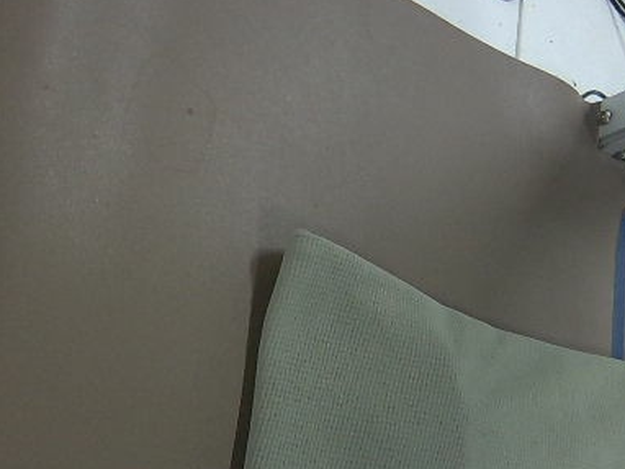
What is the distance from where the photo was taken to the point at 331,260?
0.335 meters

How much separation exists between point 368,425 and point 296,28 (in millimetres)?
188

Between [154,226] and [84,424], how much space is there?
8.2cm

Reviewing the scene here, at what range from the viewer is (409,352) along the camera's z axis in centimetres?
35.3

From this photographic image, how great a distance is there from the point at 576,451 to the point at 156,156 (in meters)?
0.263

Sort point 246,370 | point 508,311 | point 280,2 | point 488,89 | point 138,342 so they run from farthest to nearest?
point 488,89, point 508,311, point 280,2, point 246,370, point 138,342

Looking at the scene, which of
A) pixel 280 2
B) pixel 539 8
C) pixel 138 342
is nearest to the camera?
pixel 138 342

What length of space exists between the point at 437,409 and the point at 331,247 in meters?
0.093

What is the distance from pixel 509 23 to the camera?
632mm

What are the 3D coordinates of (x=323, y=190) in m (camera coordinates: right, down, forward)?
(0.005, -0.020, 0.353)

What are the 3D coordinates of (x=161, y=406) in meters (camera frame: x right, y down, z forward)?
(-0.057, 0.065, 0.284)

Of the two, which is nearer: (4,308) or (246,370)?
(4,308)

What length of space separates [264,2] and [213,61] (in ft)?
0.148

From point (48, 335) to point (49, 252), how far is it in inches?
1.22

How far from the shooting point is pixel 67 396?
266mm

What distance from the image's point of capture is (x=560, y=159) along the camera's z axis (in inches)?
17.73

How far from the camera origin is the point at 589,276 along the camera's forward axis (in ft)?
1.450

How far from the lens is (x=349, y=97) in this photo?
37.5 cm

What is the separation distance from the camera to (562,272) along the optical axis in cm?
43.0

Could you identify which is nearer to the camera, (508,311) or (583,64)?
(508,311)

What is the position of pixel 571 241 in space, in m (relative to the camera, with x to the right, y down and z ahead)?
(0.146, 0.004, 0.441)

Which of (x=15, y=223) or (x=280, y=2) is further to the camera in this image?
(x=280, y=2)

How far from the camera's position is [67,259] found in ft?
0.913
